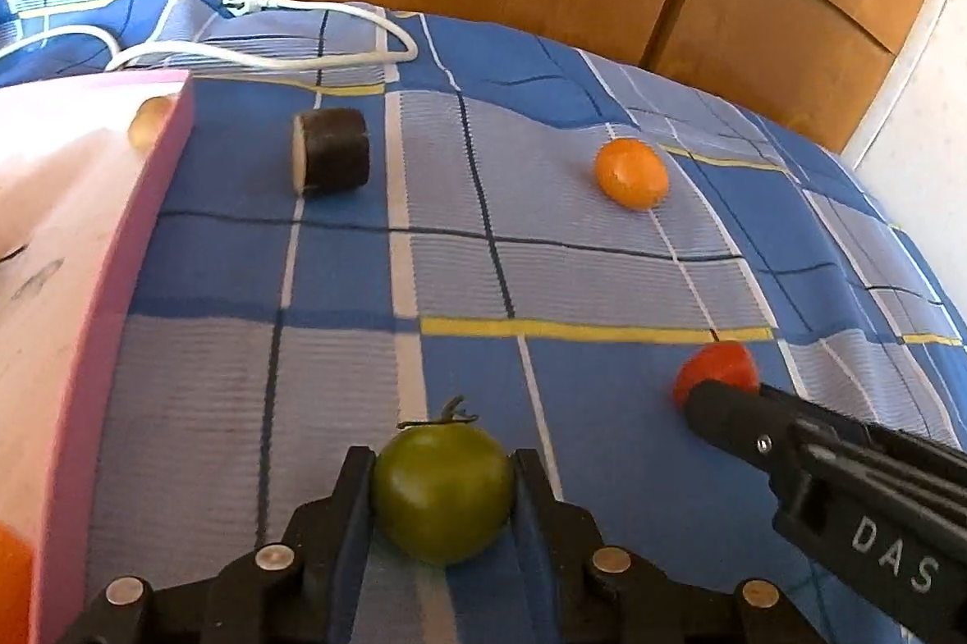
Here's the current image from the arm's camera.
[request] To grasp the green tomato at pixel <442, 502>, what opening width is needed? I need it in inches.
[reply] 1.3 in
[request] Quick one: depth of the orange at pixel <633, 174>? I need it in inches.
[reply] 8.8 in
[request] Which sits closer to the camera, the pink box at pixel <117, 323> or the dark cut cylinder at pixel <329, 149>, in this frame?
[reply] the pink box
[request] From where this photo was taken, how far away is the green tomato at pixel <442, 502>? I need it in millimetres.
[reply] 102 mm
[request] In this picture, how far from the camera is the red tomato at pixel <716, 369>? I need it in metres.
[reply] 0.148 m
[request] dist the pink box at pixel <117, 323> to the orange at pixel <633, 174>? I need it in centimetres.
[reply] 22.4 cm
